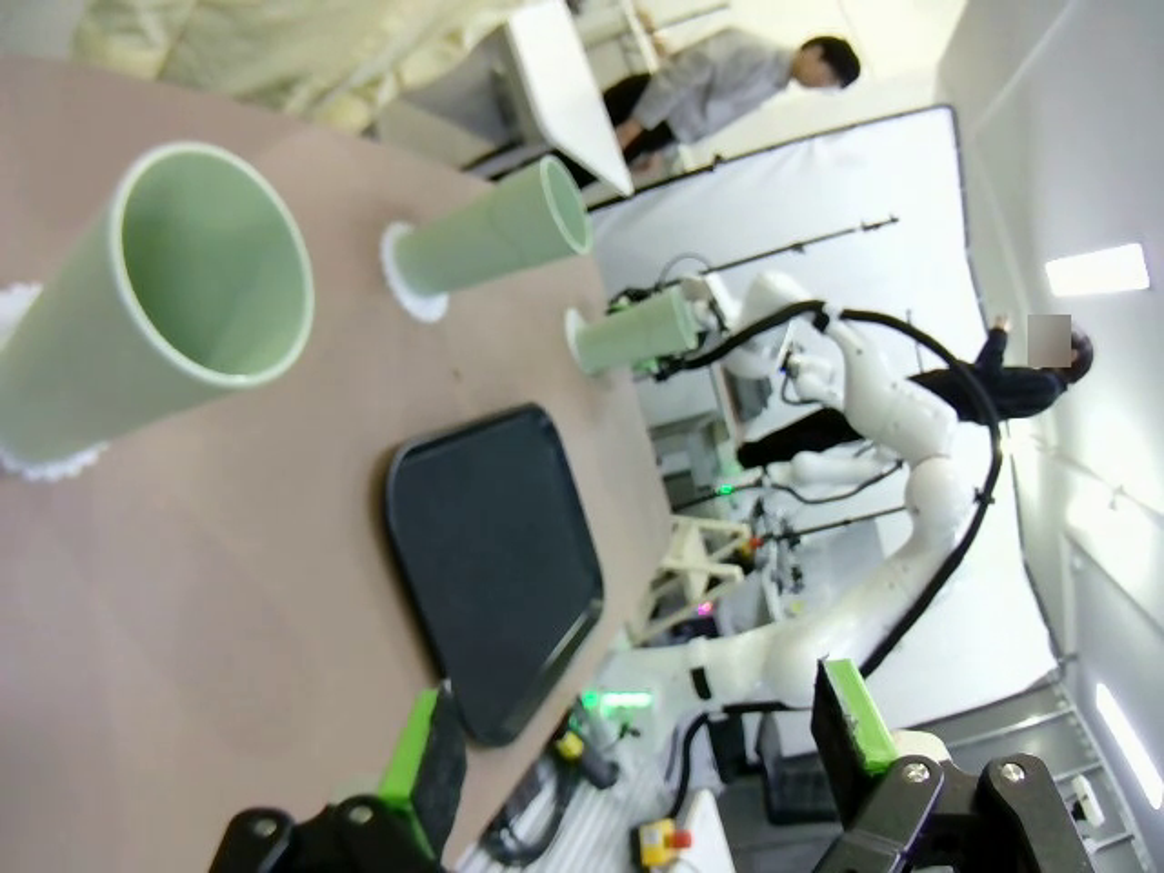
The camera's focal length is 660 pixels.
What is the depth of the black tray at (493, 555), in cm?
60.9
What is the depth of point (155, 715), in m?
0.262
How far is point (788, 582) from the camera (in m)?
2.501
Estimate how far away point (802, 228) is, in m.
2.591
